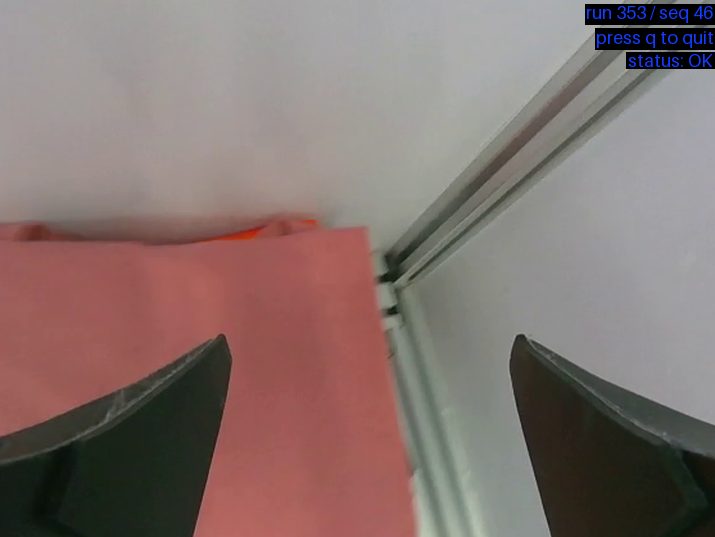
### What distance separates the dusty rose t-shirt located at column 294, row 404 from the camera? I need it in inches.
about 11.4 in

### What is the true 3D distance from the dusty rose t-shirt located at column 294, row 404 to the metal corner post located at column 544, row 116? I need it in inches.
about 8.7 in

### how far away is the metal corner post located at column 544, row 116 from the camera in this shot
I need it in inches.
about 11.3 in

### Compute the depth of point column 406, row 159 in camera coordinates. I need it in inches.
about 12.5 in

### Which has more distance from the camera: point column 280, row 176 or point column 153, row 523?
point column 280, row 176

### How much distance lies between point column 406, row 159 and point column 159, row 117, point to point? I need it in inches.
about 5.9 in

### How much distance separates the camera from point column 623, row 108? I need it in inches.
about 10.3 in

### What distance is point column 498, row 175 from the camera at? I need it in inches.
about 13.0 in

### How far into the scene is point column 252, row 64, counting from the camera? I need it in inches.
about 8.4 in

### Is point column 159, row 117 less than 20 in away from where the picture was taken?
yes

